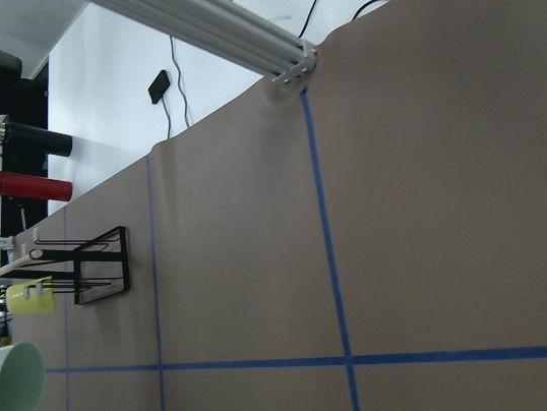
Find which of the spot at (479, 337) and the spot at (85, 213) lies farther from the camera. The spot at (85, 213).
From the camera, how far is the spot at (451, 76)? 50.3 cm.
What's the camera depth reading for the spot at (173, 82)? 105.0 cm.
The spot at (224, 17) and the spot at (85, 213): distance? 67.5 cm.
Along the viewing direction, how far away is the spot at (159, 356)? 81.9 cm.
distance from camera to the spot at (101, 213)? 100.6 cm.
